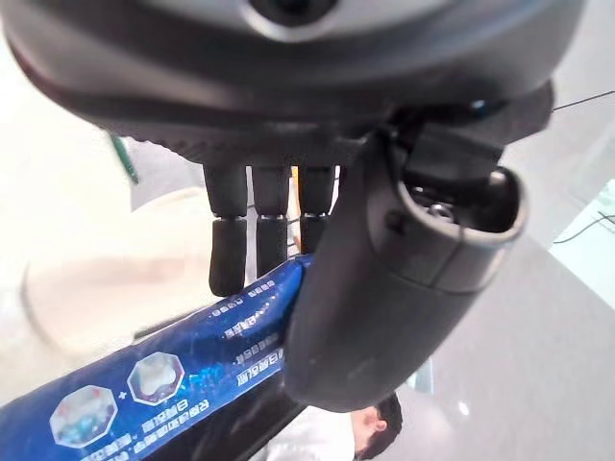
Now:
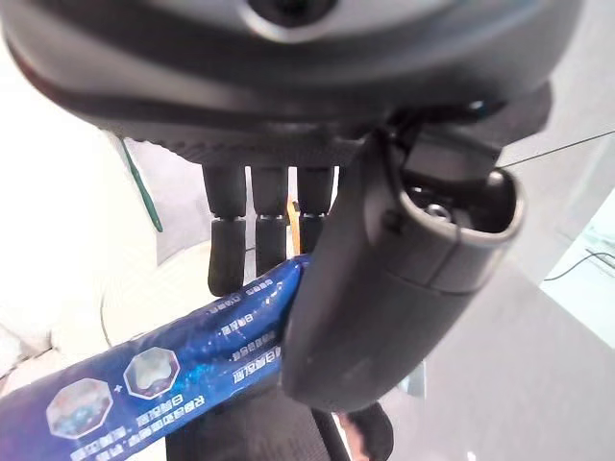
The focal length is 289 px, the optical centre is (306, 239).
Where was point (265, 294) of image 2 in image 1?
moved
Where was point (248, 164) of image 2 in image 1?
on the gripper
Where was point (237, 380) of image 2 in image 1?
on the gripper
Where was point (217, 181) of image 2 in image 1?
on the gripper
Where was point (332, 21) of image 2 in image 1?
moved
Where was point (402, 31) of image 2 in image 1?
on the gripper
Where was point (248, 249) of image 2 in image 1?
moved
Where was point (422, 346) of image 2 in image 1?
moved
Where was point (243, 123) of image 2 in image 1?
on the gripper
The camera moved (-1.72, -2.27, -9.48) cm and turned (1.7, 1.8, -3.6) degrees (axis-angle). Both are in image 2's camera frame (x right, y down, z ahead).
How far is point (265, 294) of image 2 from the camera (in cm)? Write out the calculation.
In image 1: it moved, so can't triangulate
Estimated depth ≈ 6.2 cm
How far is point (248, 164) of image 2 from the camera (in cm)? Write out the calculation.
In image 1: it moves with the camera, so can't triangulate
Estimated depth ≈ 5.7 cm
